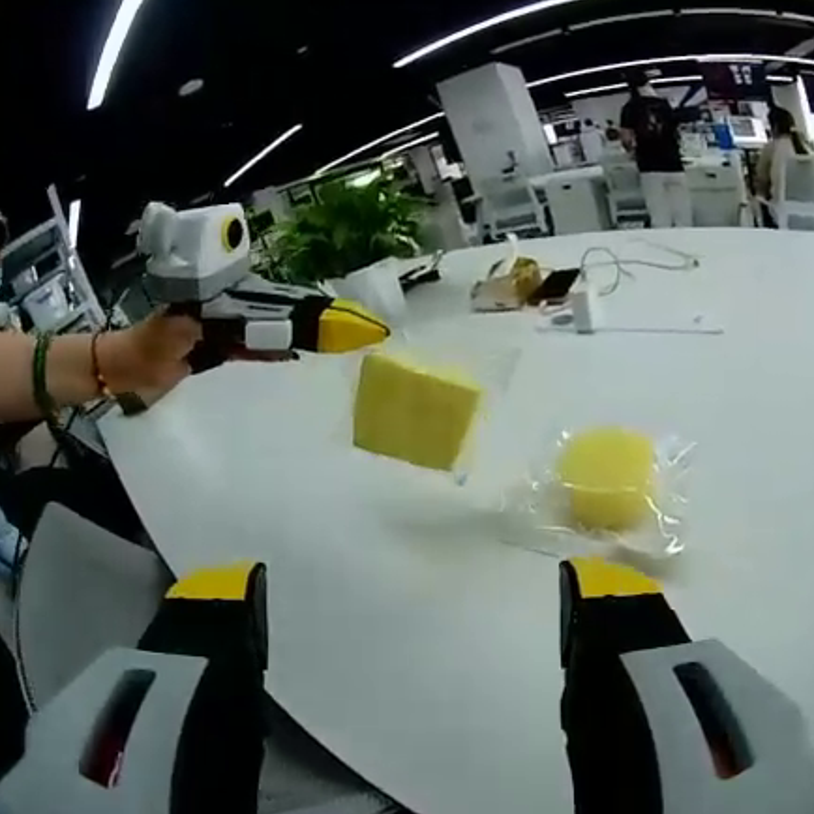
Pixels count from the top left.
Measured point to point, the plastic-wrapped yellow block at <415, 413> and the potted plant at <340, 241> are 0.533 m apart.
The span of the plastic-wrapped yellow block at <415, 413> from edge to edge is 0.082 m.
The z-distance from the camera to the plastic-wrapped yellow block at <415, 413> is 0.277 m.
